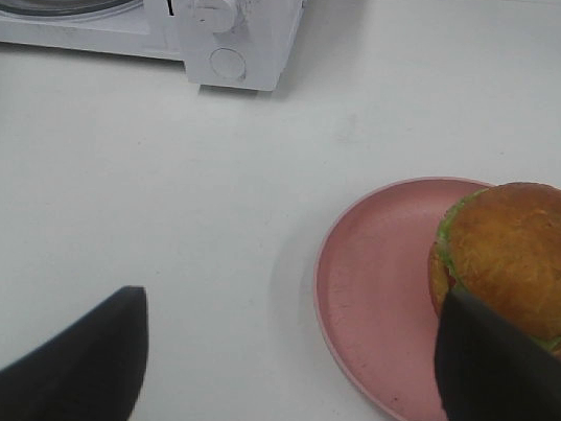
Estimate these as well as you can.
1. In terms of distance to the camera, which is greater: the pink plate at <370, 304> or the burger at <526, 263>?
the pink plate
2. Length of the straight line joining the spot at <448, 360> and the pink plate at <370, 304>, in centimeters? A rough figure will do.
26 cm
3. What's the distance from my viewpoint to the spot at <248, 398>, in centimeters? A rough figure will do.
35 cm
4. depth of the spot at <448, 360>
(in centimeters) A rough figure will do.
12 cm
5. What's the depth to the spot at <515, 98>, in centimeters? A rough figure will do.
52 cm
